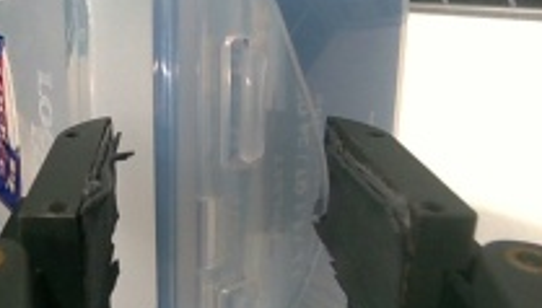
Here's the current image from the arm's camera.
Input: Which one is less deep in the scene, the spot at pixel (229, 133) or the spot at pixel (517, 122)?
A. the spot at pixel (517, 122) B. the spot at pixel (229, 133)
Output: B
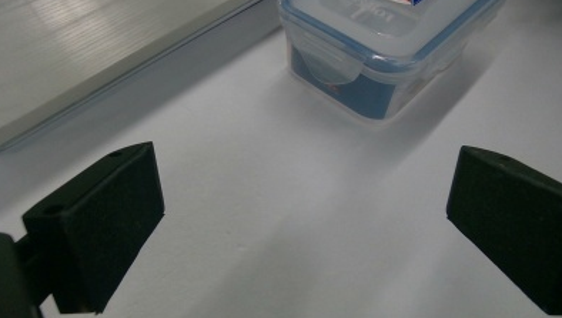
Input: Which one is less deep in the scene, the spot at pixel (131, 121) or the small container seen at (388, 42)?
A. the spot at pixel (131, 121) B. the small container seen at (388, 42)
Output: B
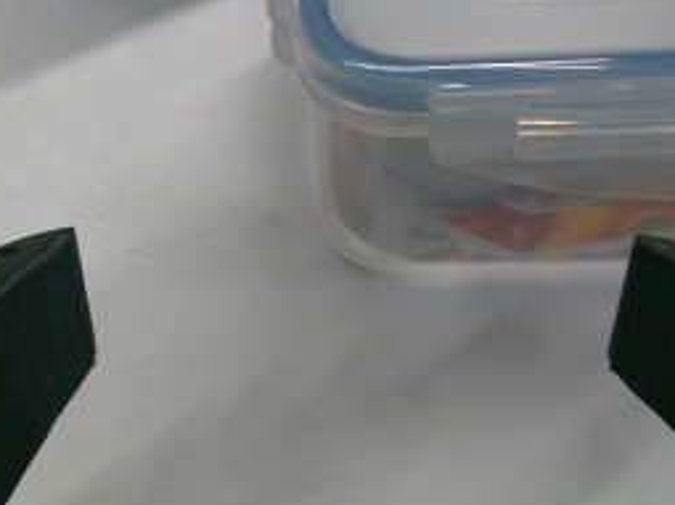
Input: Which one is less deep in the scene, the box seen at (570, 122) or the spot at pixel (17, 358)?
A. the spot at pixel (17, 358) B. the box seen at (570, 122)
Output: A
